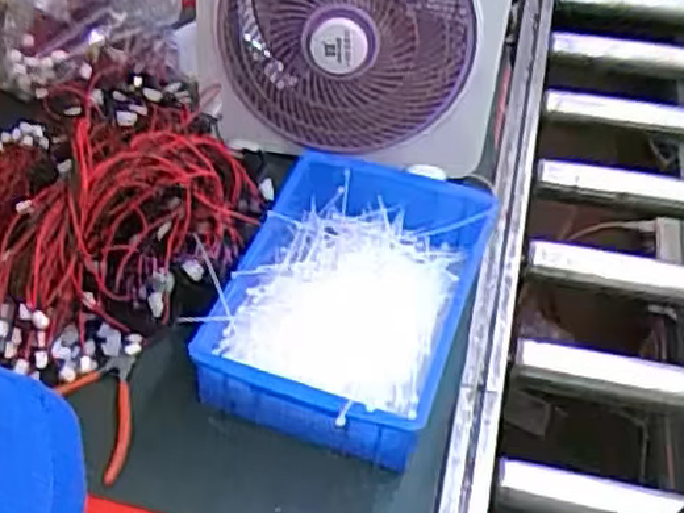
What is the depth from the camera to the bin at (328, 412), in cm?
87.8
